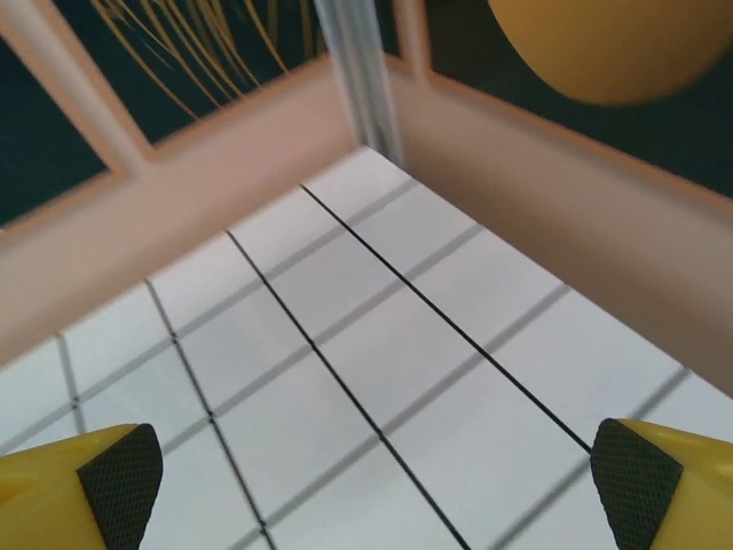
| estimated depth of the spot at x=592, y=26 | 27.3 centimeters |
| farther from lens, the spot at x=163, y=86 or the spot at x=301, y=480 | The spot at x=163, y=86 |
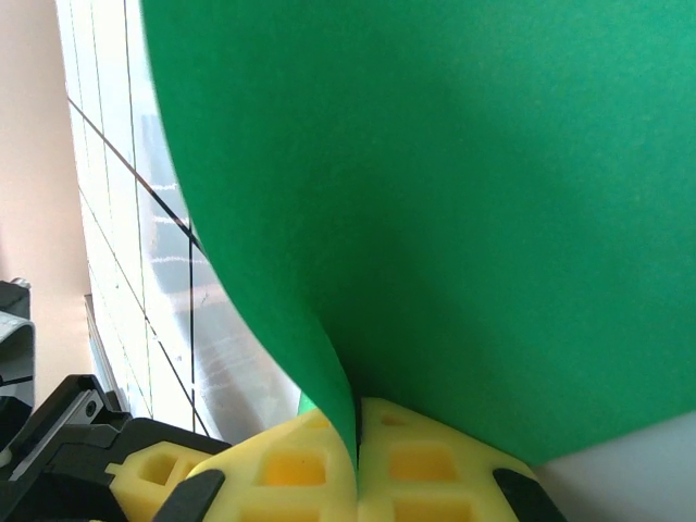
| estimated depth of the spot at x=365, y=398 | 9.0 centimeters |
| farther from lens, the spot at x=392, y=222 or the spot at x=92, y=169 | The spot at x=92, y=169 |
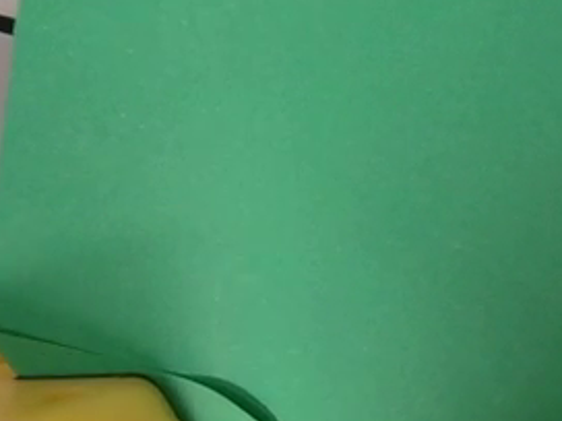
| estimated depth of the spot at x=5, y=248 | 12.4 centimeters |
